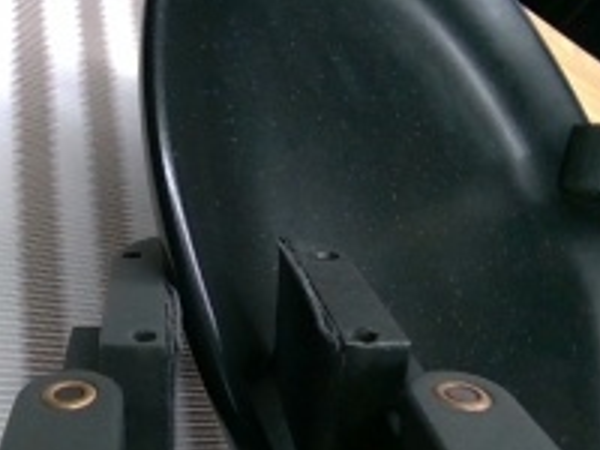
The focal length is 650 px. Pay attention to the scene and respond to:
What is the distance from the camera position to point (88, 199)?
0.175 meters

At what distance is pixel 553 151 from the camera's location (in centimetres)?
25.3

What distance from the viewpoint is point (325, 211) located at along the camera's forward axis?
17.3 cm

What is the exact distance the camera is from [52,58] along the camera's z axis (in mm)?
188

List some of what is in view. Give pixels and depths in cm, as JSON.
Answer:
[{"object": "plate", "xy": [403, 124], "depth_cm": 21.5}]

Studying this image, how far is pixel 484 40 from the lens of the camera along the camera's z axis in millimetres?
245

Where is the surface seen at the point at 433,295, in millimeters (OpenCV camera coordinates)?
(36, 20, 195)

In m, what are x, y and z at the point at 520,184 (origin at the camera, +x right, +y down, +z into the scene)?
(0.074, -0.014, 0.246)

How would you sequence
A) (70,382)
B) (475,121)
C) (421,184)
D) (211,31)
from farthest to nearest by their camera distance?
(475,121) > (421,184) > (211,31) > (70,382)

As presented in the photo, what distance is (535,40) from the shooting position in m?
0.251

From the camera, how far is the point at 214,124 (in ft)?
0.458

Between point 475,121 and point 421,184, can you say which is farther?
point 475,121

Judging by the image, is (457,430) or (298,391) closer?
(457,430)

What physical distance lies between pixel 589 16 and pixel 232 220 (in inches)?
65.83

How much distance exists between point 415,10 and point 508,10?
37 mm

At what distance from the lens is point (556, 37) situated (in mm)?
663

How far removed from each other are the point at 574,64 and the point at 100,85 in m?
0.565

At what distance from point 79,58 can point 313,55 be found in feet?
0.235
